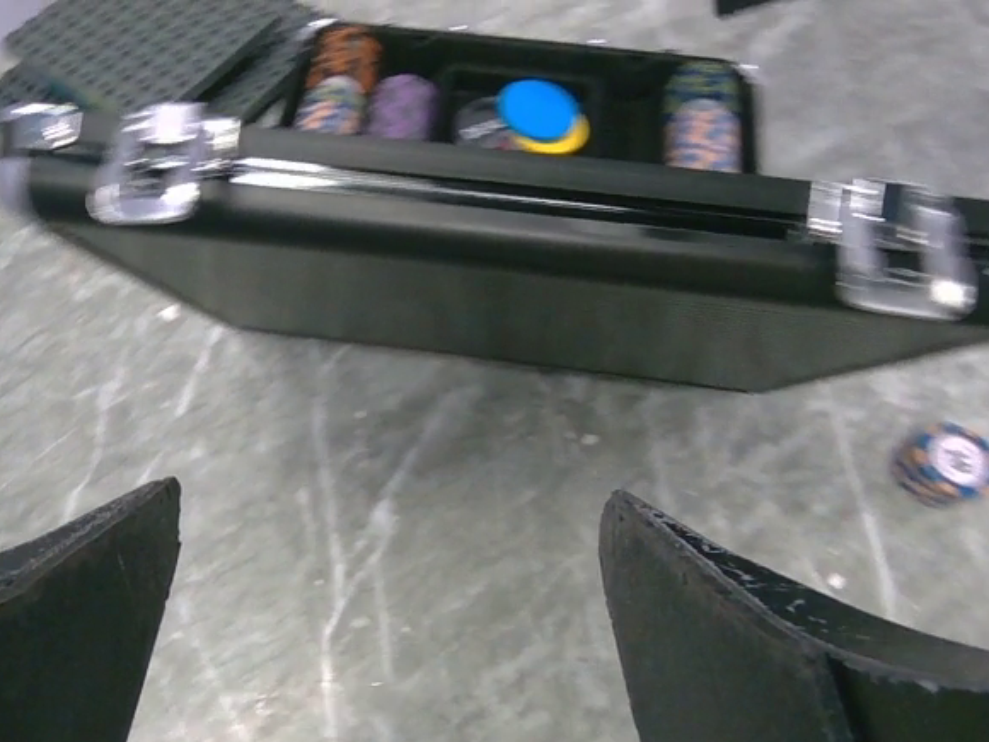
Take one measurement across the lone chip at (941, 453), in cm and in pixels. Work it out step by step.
True size ≈ 4.2 cm
Edge pixels: (936, 423), (949, 502)
Size in the image = √((949 − 936)² + (502 − 423)²) = 80 px
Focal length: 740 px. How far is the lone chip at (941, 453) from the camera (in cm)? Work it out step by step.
Depth = focal length × true size / size in the image = 740 × 4.2 / 80 = 38.9 cm
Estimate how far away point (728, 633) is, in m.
0.088
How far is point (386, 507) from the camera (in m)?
0.393
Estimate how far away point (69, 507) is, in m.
0.395
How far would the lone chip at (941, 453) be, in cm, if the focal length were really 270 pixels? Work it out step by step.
Depth = focal length × true size / size in the image = 270 × 4.2 / 80 = 14.2 cm
